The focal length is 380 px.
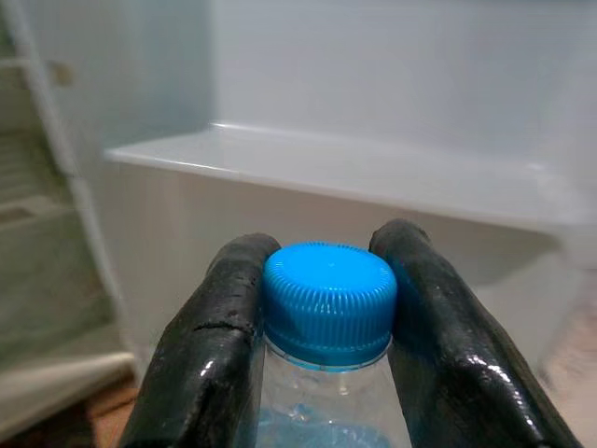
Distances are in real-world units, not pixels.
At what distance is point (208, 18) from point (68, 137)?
0.129 m

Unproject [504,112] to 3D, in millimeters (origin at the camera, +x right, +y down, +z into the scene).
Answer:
(129, -68, 233)

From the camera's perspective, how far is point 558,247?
21.6 cm

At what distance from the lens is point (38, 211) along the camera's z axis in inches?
18.48

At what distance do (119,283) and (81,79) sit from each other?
0.584ft

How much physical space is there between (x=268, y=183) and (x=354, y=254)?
0.156 meters

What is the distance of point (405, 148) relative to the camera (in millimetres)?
256

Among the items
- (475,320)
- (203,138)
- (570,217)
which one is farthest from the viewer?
(203,138)

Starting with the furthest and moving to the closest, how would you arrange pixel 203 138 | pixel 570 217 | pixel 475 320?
pixel 203 138 → pixel 570 217 → pixel 475 320

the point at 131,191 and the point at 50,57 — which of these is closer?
the point at 50,57

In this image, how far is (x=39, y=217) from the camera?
18.64 inches

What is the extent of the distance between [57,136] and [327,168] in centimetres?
18.8

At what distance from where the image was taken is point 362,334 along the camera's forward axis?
0.233 ft

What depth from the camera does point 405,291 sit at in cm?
7.5

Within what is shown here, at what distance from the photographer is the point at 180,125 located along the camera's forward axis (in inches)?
11.35

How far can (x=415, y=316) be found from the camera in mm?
69

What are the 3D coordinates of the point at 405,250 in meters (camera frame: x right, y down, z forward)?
(0.023, 0.006, 0.081)

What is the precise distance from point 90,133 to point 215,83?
9.8 centimetres

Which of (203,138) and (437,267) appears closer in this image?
(437,267)

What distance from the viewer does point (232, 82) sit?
28.2cm

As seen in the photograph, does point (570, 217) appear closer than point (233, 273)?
No

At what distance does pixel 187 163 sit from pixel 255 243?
0.184m

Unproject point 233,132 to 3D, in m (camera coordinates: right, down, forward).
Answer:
(-0.050, -0.069, 0.288)
